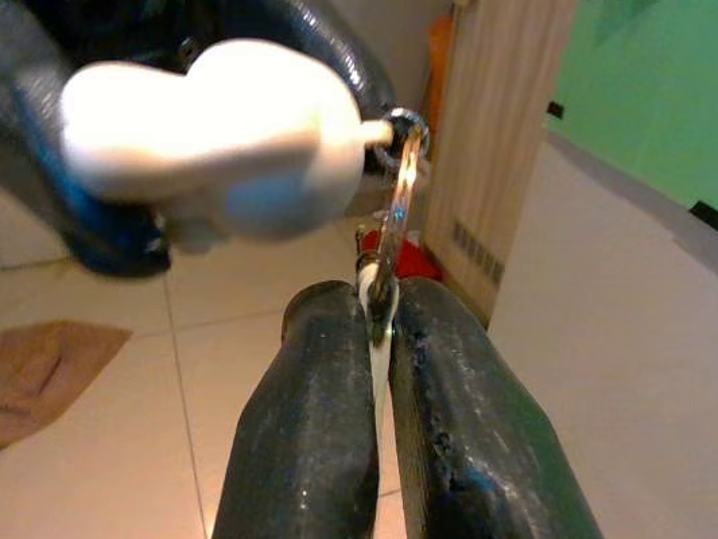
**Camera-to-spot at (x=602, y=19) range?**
61.6 cm

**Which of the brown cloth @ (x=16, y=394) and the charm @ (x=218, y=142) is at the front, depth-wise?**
The charm

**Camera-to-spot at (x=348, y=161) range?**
7.1 cm

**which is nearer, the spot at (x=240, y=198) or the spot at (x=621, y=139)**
The spot at (x=240, y=198)

